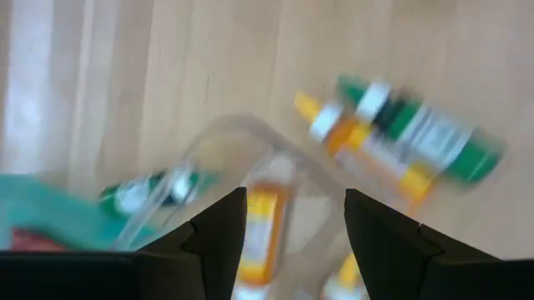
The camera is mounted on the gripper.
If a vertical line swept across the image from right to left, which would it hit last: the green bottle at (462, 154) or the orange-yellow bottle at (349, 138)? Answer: the orange-yellow bottle
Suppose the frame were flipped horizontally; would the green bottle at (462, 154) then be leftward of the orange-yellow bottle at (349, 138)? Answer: yes
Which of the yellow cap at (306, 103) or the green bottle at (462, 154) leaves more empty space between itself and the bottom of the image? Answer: the yellow cap
